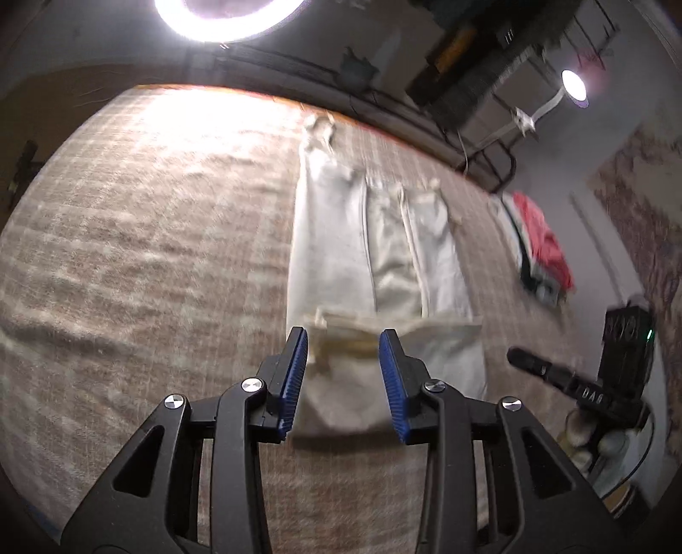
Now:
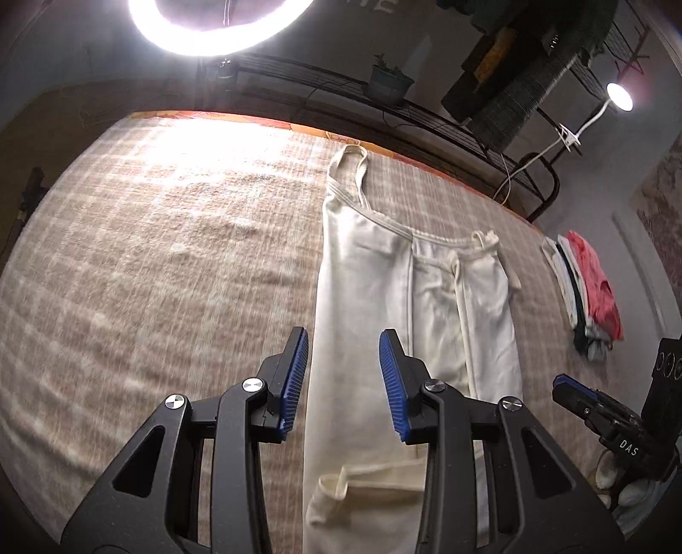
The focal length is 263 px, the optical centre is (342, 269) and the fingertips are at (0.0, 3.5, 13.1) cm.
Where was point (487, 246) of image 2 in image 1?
[429, 188]
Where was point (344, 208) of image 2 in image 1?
[316, 150]
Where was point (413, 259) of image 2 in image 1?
[367, 186]
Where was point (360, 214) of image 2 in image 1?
[328, 155]
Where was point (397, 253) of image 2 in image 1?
[355, 180]
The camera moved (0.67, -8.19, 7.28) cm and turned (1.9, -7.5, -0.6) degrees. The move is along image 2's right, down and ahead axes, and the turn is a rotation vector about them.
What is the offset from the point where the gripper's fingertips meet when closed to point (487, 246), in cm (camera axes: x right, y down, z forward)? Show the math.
In image 1: (429, 188)
Lens distortion: too large to triangulate
Depth ~ 28.7 cm
Right of the camera ~ 17.8 cm
Down from the camera ~ -2.7 cm
Offset = (right, down, depth) - fingertips = (17.8, -2.7, 28.7) - (0.0, 3.5, 13.1) = (17.8, -6.2, 15.6) cm
Is that point where the fingertips would close? no
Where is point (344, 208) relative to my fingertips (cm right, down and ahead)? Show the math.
In image 1: (316, 150)
Lens distortion: too large to triangulate
Depth ~ 24.8 cm
Right of the camera = (x - centre x) * depth / focal length = (344 - 342) * 24.8 / 263 = 0.2 cm
Down from the camera = (y - centre y) * depth / focal length = (208 - 269) * 24.8 / 263 = -5.8 cm
Offset = (right, down, depth) - fingertips = (0.2, -5.8, 24.8) - (0.0, 3.5, 13.1) = (0.2, -9.3, 11.7) cm
Is that point where the fingertips would close? no
